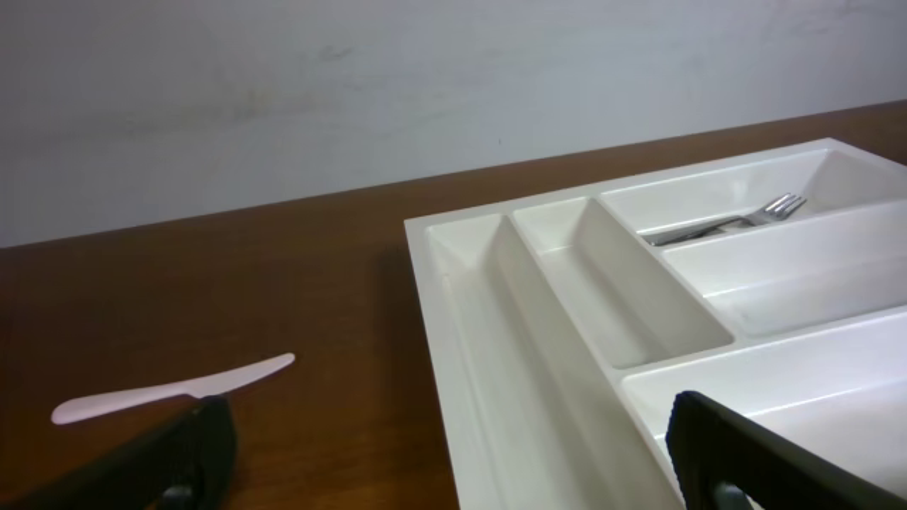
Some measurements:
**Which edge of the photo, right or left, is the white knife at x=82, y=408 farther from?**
Right

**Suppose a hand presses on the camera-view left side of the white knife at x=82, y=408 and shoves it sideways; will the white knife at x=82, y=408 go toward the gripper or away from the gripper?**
Toward the gripper

